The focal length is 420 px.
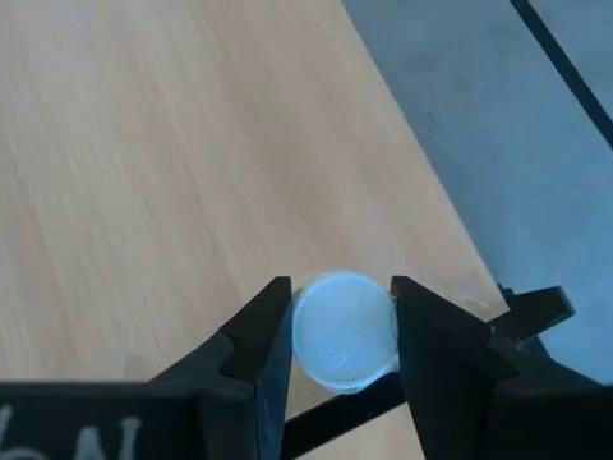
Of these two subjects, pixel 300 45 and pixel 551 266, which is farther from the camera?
pixel 551 266

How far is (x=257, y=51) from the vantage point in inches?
7.80

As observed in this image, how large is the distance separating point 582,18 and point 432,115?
770 millimetres

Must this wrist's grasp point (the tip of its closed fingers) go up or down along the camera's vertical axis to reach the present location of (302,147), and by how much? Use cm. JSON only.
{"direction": "up", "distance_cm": 5.5}

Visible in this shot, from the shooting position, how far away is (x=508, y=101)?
137.5 centimetres

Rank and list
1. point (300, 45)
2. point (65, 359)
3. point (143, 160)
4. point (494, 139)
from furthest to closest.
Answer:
point (494, 139) → point (300, 45) → point (143, 160) → point (65, 359)

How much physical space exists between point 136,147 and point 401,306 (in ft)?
0.460

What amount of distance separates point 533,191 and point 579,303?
0.357 metres

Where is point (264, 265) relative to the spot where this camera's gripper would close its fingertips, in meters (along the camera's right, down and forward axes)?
(-0.025, -0.003, 0.062)

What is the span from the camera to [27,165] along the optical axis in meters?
0.170

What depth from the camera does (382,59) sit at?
1.352 m

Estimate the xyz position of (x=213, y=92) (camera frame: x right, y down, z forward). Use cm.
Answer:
(-4.3, -6.4, 18.9)

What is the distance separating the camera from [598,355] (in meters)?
1.185

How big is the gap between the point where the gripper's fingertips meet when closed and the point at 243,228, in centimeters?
7.5

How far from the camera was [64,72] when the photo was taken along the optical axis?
18.3 cm

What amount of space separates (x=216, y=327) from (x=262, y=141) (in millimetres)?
84

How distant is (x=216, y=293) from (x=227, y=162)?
57 millimetres

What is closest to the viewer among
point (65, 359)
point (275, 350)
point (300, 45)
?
point (275, 350)

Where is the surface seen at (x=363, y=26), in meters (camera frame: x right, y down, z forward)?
(0.190, -0.685, 1.381)

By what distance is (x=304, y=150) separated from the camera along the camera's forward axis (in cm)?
18.7

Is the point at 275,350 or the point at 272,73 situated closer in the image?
the point at 275,350

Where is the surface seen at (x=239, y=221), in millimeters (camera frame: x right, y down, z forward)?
(-29, -4, 175)

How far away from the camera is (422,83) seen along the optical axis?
1.347m

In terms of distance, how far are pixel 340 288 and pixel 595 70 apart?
1793 millimetres

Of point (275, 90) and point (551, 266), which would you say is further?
point (551, 266)

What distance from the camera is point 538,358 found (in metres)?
0.066

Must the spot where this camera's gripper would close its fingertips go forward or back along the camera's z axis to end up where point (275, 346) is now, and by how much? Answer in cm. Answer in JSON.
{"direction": "back", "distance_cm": 3.6}
